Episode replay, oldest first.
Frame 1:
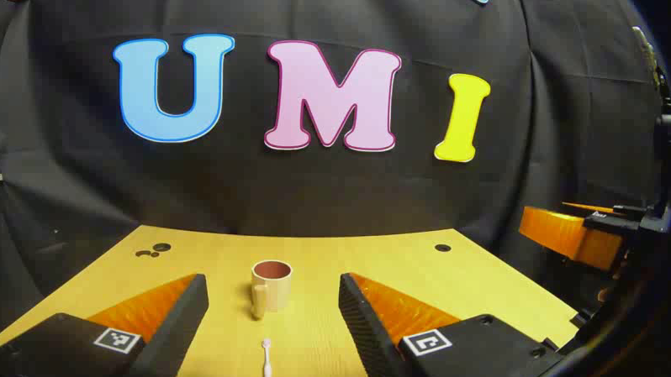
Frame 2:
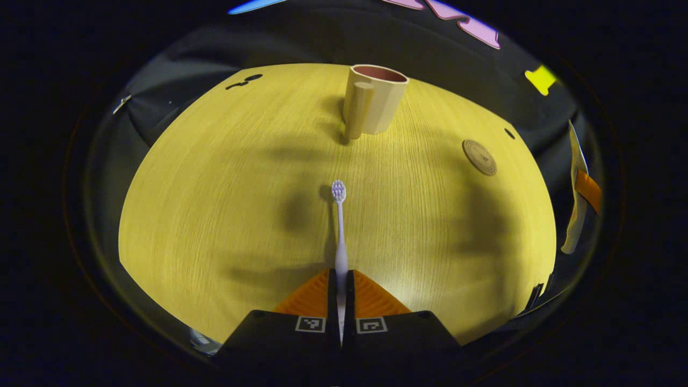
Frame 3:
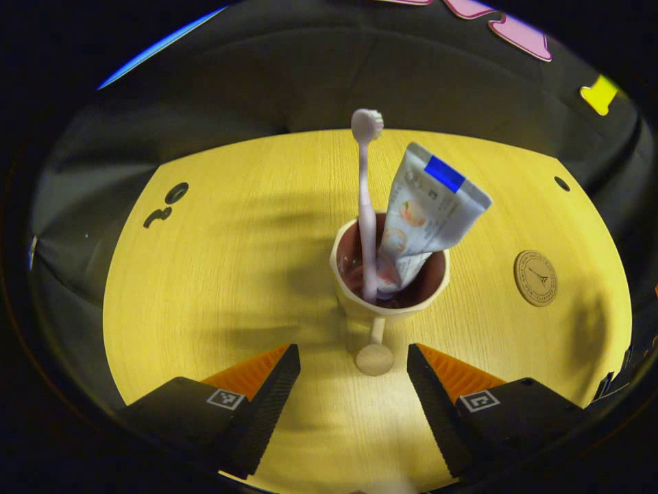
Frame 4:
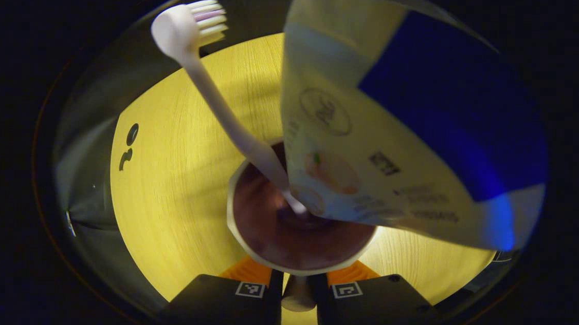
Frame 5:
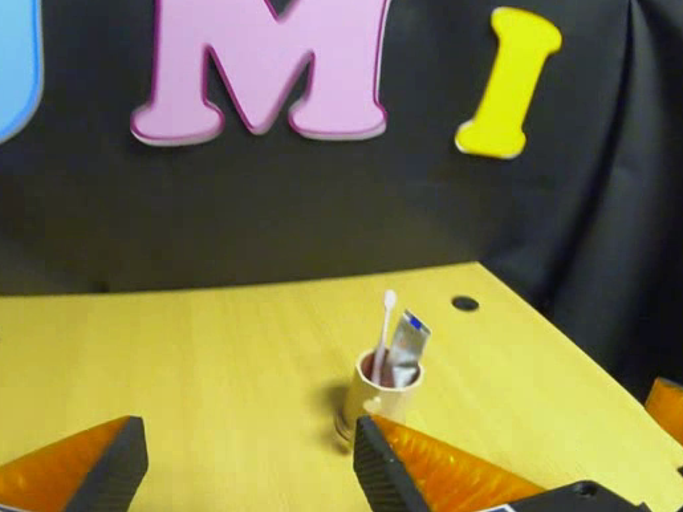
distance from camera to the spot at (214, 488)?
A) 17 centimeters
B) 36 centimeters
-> B)
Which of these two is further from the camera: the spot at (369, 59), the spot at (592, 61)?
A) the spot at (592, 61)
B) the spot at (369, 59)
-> A)
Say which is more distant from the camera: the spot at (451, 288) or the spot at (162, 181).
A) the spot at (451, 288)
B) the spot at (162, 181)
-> A)
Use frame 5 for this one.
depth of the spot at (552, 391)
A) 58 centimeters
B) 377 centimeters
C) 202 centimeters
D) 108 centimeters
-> A)
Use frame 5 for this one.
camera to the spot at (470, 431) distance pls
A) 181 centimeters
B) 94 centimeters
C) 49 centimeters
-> C)
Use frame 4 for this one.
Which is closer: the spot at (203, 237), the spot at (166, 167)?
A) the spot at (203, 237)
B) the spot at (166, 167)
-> A)
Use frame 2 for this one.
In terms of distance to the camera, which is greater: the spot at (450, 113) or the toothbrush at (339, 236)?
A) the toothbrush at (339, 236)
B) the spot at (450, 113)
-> B)
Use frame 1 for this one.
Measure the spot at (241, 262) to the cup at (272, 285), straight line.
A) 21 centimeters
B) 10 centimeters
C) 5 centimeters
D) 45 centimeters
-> A)
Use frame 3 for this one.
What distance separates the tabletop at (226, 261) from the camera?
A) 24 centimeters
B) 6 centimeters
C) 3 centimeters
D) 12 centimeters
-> A)
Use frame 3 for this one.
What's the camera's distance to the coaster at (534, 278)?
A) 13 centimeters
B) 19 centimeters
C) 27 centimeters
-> B)
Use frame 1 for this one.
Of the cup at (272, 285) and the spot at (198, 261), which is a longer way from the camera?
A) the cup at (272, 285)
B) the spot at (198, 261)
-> B)
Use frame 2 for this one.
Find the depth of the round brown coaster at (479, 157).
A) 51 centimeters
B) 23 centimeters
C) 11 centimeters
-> B)
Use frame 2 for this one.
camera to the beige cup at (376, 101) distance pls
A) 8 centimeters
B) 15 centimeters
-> B)
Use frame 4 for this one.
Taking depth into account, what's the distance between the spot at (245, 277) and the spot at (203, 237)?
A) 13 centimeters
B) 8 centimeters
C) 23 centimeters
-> A)
